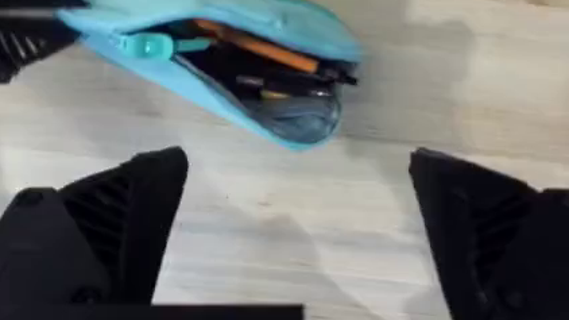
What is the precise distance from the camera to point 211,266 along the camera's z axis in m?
0.51

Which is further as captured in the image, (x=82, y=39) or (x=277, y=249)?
(x=277, y=249)

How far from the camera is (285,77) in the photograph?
0.38 metres

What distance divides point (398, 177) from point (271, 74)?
0.532ft

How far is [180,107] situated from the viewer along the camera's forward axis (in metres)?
0.44

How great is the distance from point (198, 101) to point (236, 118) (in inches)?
1.26

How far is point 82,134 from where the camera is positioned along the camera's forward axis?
1.488 ft

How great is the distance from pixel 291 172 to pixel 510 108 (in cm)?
20.3

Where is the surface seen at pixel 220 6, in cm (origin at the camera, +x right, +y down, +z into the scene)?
(-4.1, -9.9, 31.2)

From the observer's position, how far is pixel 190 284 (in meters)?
0.52

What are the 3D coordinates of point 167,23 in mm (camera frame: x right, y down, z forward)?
(-79, -93, 331)

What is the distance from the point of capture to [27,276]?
119 millimetres

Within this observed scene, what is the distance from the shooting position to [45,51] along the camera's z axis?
0.33 m

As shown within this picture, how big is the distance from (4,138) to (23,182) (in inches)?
1.82

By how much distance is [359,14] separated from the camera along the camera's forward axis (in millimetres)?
400

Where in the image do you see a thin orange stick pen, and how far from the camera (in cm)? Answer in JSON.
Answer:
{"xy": [256, 47], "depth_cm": 36.9}

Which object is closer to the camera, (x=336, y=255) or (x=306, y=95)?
(x=306, y=95)

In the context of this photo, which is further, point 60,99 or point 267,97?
point 60,99
